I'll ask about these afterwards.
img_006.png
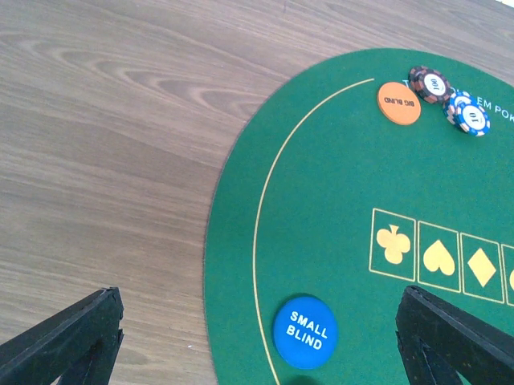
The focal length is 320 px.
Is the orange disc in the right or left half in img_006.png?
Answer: right
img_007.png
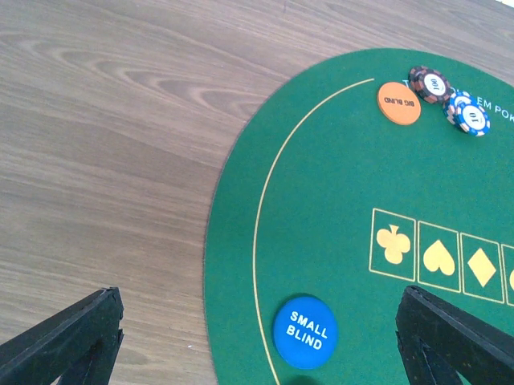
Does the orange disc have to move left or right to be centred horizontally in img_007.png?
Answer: left
